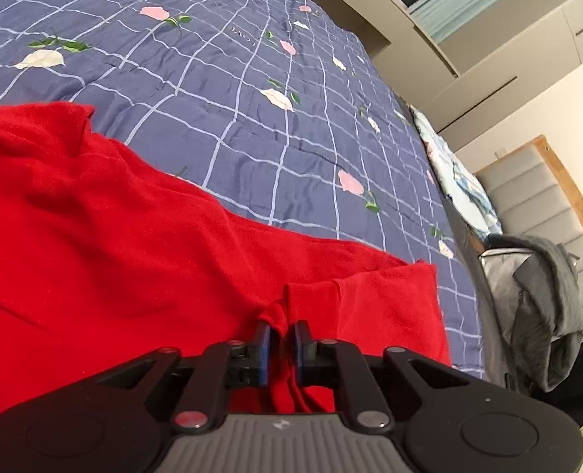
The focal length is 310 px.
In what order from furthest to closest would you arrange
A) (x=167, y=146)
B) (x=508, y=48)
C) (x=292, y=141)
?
(x=508, y=48) → (x=292, y=141) → (x=167, y=146)

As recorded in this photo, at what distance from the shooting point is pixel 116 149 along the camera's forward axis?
137 millimetres

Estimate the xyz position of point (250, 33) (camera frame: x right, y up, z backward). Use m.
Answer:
(-0.068, 0.361, -0.458)

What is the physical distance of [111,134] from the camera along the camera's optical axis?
183 mm

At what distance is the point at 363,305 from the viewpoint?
8.17 inches

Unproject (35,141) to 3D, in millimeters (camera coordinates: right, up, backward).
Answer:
(-134, 53, -116)

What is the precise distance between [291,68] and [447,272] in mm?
422

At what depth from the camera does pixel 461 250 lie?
70.7cm

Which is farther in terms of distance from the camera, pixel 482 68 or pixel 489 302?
pixel 482 68

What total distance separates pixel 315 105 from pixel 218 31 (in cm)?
18.9

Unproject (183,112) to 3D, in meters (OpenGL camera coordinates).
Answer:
(-0.096, 0.113, -0.251)

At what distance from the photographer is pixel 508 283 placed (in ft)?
2.259

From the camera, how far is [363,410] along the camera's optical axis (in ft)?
0.196

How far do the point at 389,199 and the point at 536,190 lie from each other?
4.616ft

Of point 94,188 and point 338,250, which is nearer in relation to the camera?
point 94,188

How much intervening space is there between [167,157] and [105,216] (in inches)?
3.65

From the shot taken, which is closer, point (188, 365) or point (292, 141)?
point (188, 365)

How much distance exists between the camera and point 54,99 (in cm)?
16.3

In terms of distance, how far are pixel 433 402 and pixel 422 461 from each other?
0.021m

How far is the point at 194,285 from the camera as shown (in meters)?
0.163

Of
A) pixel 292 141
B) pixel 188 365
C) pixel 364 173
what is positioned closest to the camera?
pixel 188 365

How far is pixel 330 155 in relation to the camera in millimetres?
363

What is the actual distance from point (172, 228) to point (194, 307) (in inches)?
1.79
